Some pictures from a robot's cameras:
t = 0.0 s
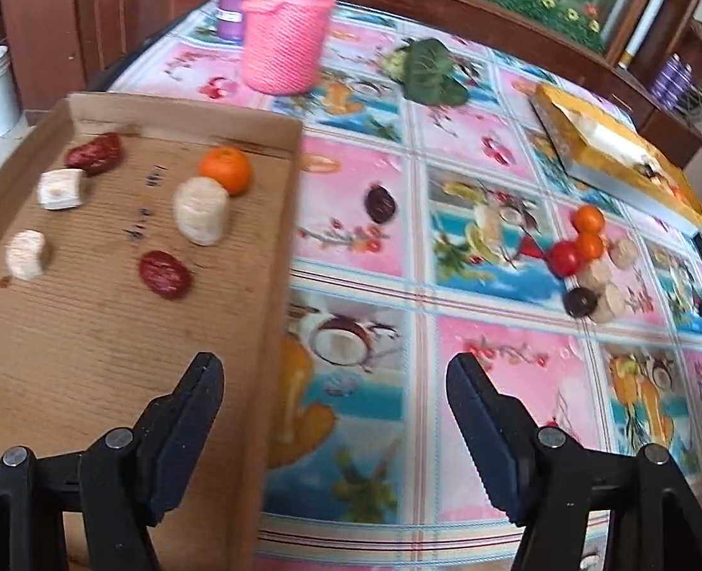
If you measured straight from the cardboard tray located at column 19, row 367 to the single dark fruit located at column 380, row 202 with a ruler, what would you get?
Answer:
It's about 25.3 centimetres.
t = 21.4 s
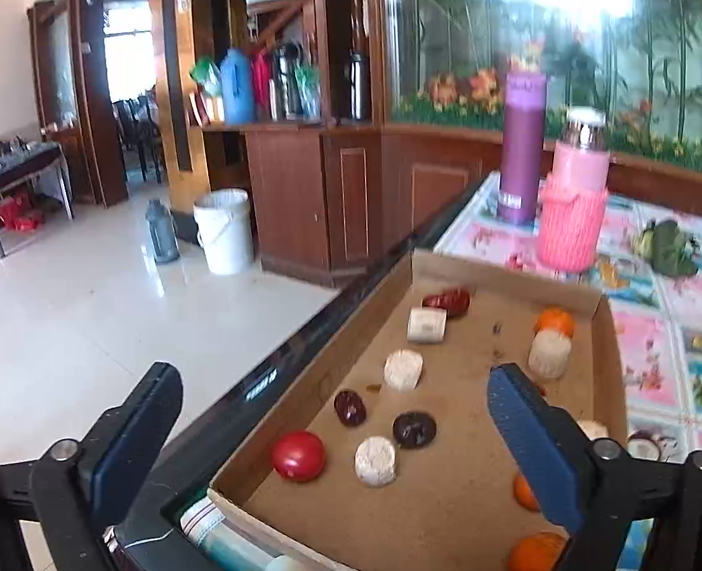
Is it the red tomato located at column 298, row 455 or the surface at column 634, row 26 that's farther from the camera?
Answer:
The surface at column 634, row 26 is the farther one.
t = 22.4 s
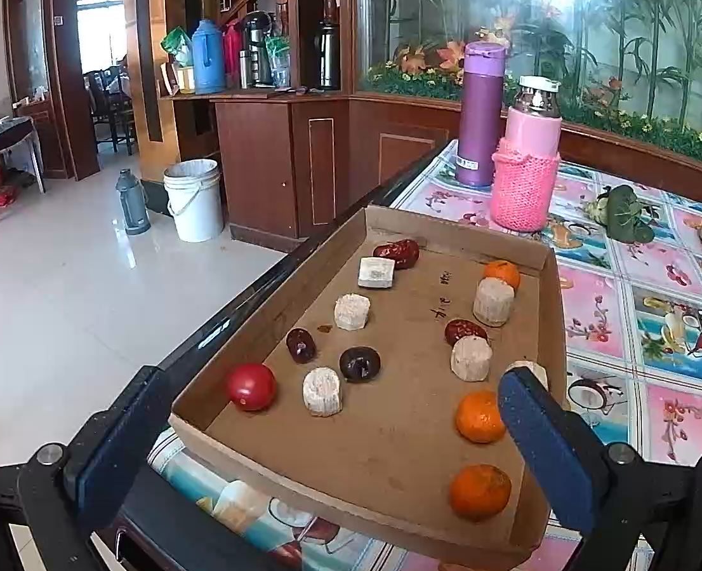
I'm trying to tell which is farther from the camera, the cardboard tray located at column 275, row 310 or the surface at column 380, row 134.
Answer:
The farther one is the surface at column 380, row 134.
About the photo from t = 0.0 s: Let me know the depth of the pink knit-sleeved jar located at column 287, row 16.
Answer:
Maybe 26.8 centimetres.
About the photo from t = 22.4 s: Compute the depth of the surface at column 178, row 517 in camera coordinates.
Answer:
Approximately 17.1 centimetres.
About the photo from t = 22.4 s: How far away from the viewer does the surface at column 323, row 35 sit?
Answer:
Maybe 141.9 centimetres.
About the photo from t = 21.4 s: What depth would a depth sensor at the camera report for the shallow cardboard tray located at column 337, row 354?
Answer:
It's 28.4 centimetres away.
